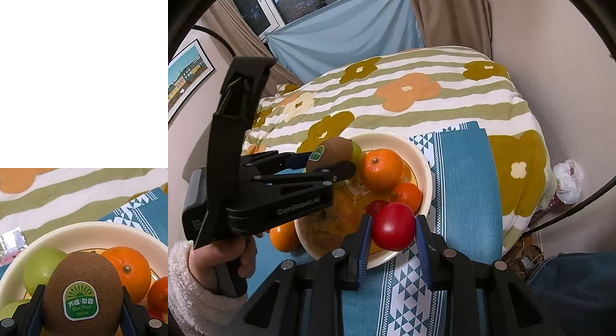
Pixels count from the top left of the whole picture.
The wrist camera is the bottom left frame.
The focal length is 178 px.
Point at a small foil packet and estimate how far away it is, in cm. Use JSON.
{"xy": [11, 244], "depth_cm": 42.4}
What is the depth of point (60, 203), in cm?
49.0
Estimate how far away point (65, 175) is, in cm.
54.3
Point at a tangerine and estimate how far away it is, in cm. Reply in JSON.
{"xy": [165, 295], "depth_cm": 14.5}
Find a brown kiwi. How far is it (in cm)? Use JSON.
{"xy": [81, 298], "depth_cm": 8.6}
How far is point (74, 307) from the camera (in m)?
0.084
